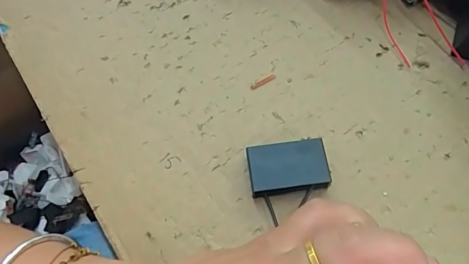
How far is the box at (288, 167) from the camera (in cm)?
23.5
